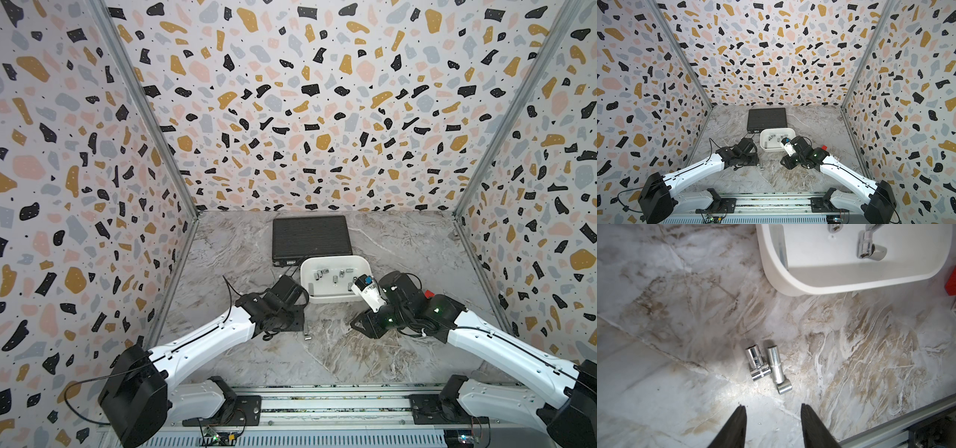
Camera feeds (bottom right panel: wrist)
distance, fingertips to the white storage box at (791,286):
10 cm
